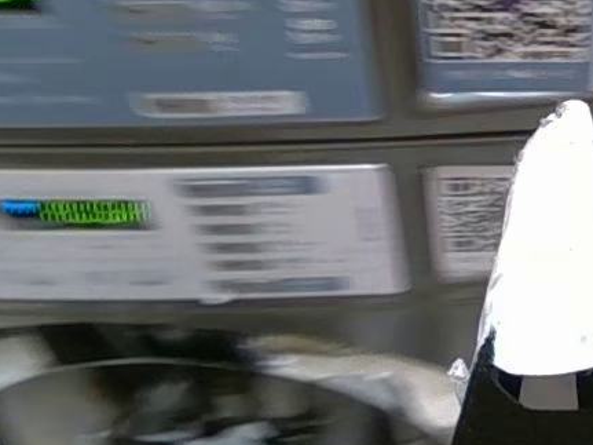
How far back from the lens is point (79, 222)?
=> Approximately 46.8 cm.
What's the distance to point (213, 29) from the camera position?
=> Approximately 35.3 cm.
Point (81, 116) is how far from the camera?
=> Approximately 40.3 cm.
